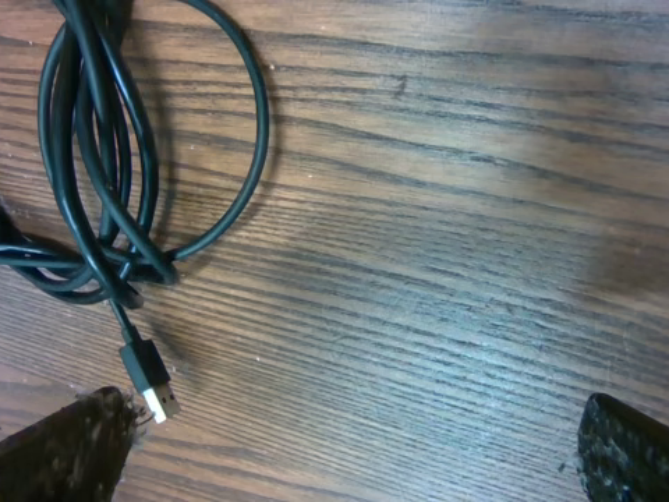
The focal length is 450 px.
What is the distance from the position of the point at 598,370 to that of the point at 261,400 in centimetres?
11.6

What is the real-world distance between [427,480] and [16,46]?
20.5 centimetres

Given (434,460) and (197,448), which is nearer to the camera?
(434,460)

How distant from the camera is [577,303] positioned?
0.374ft

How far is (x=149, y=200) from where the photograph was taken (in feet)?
0.498

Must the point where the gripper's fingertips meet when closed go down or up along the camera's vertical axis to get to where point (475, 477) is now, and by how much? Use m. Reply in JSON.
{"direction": "down", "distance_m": 0.041}

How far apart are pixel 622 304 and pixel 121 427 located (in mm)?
118

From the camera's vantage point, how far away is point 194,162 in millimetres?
147

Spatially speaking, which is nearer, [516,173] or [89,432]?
[89,432]

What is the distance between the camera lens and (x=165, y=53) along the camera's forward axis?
0.137m

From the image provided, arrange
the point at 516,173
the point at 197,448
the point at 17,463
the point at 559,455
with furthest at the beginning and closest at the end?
1. the point at 197,448
2. the point at 559,455
3. the point at 516,173
4. the point at 17,463

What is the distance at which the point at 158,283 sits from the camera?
0.168 m

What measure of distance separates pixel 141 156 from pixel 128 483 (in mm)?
174

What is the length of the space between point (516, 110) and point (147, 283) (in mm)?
141

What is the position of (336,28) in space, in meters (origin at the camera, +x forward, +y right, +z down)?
(0.115, 0.001, -0.057)

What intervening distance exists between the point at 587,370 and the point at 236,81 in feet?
0.417

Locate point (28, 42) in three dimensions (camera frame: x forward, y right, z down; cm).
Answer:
(15.6, -10.2, -7.0)

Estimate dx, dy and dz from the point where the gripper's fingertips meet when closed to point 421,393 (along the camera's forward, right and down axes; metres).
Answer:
(0.049, 0.022, 0.011)

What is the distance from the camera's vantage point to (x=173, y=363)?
185 millimetres

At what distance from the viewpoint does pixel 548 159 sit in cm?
10.5

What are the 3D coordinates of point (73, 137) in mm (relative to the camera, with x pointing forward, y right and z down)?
(160, -90, -39)

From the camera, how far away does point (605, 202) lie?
0.103 metres

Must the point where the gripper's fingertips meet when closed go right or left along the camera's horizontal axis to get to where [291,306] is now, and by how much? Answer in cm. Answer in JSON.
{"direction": "left", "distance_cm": 2.0}

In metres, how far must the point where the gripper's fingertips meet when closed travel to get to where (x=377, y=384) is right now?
0.056

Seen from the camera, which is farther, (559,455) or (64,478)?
(559,455)

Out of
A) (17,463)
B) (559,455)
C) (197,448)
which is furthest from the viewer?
(197,448)

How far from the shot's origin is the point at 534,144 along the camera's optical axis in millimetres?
105
